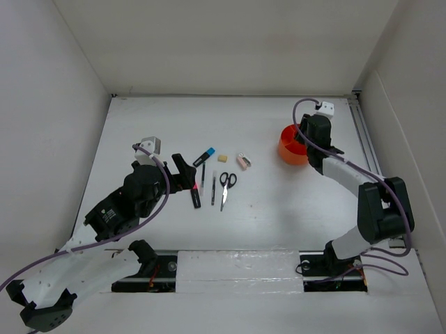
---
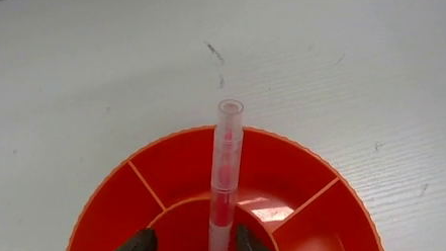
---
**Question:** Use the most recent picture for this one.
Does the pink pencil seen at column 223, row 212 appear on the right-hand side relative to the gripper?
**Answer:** Yes

